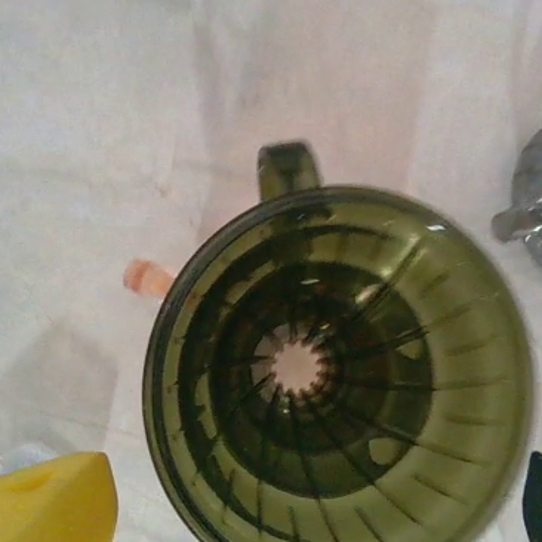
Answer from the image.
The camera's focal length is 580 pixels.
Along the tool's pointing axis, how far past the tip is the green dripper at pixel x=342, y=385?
105 millimeters

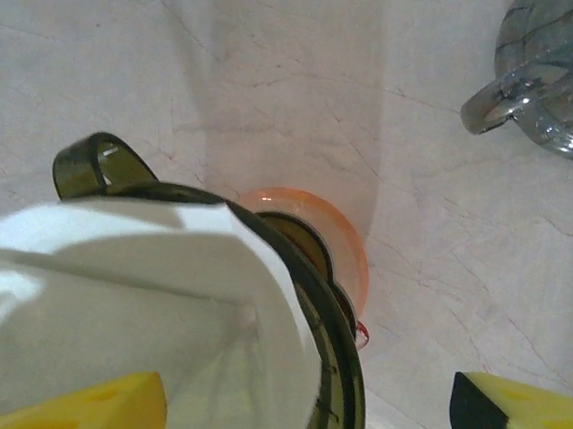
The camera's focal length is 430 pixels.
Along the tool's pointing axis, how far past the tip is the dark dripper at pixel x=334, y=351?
7 millimeters

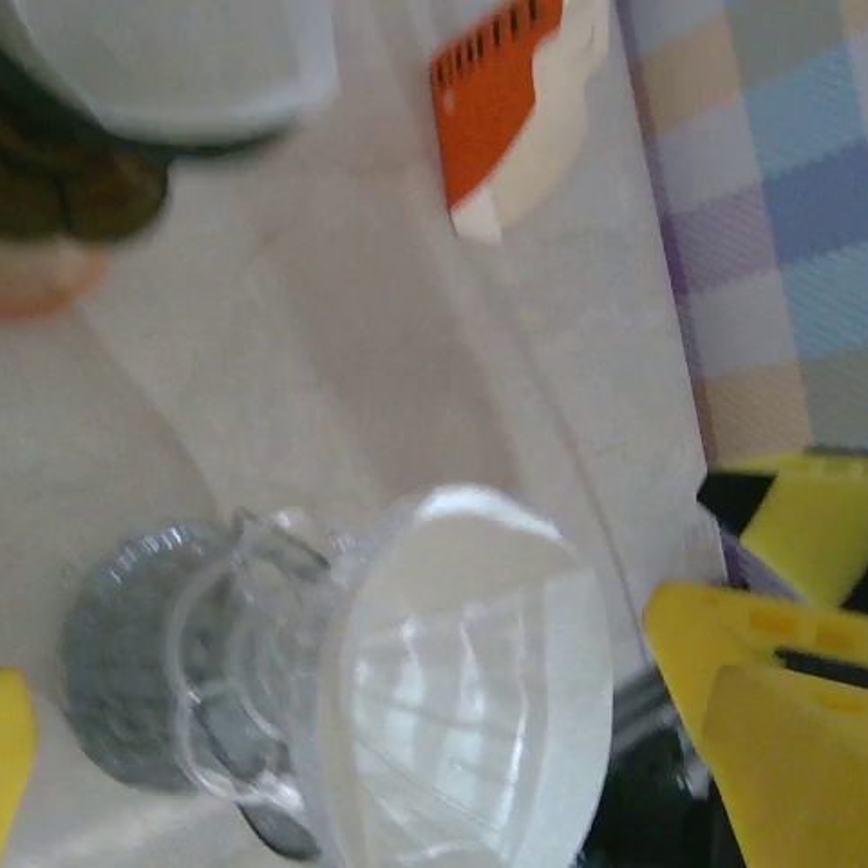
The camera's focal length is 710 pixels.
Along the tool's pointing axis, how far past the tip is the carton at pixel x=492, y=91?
423 millimeters

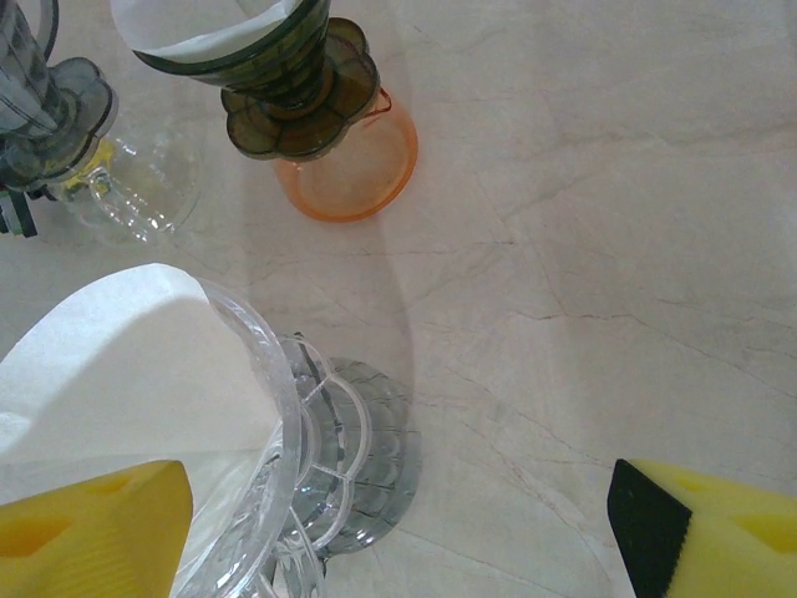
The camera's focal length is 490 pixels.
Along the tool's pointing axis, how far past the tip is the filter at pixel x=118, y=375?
57 millimeters

